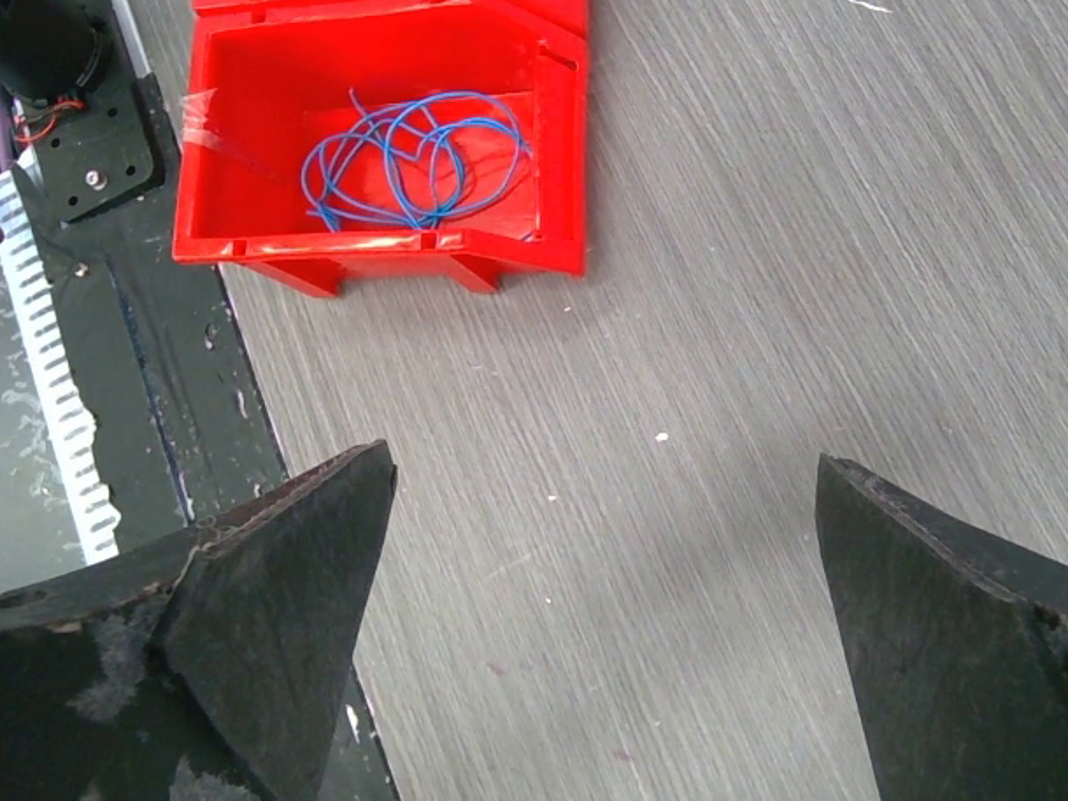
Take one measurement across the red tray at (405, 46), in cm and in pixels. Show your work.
True size ≈ 18.4 cm
Opposite edges: (184, 137), (583, 148)
Size in pixels = √((583 − 184)² + (148 − 137)²) = 399 px
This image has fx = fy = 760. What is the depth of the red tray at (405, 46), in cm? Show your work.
Distance from the camera = focal length × true size ÷ size in pixels = 760 × 18.4 ÷ 399 = 35.0 cm
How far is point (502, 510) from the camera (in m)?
0.381
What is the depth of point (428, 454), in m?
0.391
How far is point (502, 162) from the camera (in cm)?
39.9
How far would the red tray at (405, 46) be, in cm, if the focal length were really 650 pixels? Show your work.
Distance from the camera = focal length × true size ÷ size in pixels = 650 × 18.4 ÷ 399 = 30.0 cm
